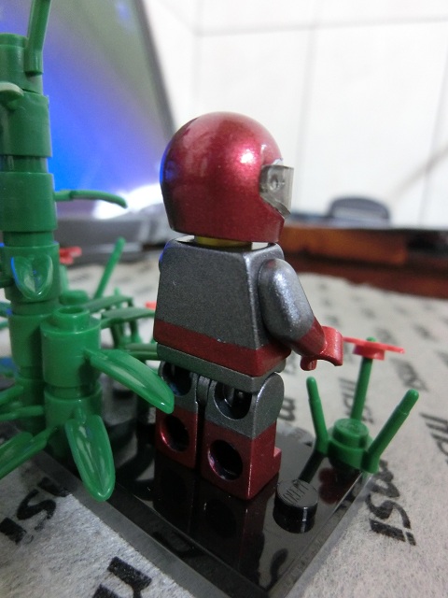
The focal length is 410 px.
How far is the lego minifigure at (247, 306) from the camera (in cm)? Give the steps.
Opposite edges: (245, 116), (245, 500)
Actual size ≈ 4.8 cm
Size in pixels = 500 − 116 = 384 px
Distance from the camera = focal length × actual size / size in pixels = 410 × 4.8 / 384 = 5.1 cm
